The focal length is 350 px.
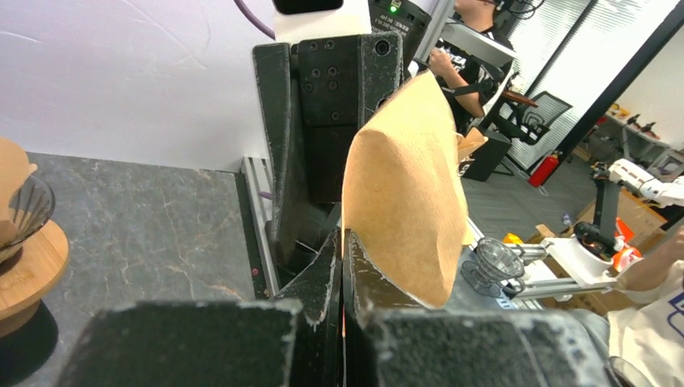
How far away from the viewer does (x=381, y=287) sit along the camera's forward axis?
0.277 feet

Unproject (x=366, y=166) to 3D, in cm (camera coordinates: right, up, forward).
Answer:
(0.7, 1.0, 12.7)

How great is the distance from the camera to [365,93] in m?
0.186

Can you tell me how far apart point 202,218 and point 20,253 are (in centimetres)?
30.4

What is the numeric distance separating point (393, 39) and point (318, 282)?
0.146 m

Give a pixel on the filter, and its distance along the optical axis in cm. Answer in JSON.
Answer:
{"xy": [403, 193], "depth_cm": 12.8}

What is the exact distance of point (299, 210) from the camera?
19.0cm

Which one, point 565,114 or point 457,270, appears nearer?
point 457,270

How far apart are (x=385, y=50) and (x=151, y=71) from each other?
559 millimetres

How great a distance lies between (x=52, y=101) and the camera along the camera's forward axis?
0.572m

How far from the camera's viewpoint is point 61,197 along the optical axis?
20.31 inches

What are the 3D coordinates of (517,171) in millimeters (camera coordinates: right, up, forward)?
(1855, 251, 3790)

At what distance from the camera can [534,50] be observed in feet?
12.467

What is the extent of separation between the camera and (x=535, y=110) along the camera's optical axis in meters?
3.413

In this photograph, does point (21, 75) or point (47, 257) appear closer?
point (47, 257)

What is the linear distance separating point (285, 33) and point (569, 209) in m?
4.009

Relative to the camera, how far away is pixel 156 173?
2.071ft

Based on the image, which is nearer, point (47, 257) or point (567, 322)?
point (567, 322)
